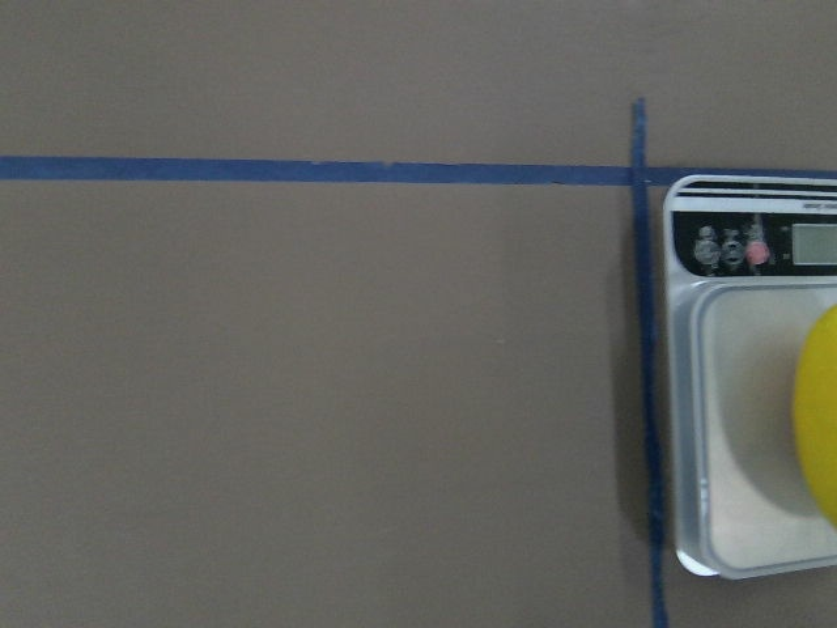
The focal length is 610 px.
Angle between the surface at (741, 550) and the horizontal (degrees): 4
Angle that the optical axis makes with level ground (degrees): 78
